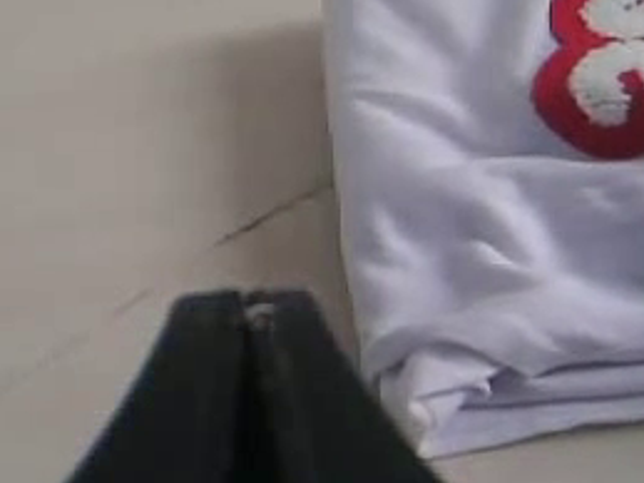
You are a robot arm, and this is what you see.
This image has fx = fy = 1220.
Which is further into the scene, the surface at x=299, y=133 or the surface at x=583, y=300? The surface at x=299, y=133
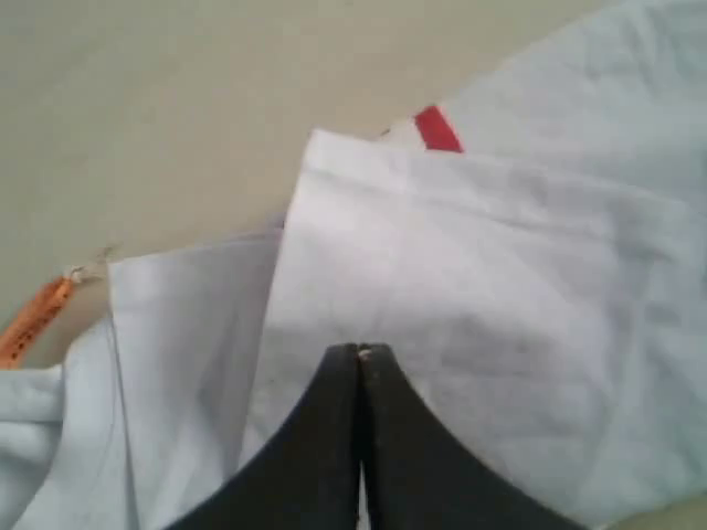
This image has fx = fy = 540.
Which is further into the scene, the surface at x=324, y=502 or the orange tag at x=39, y=322? The orange tag at x=39, y=322
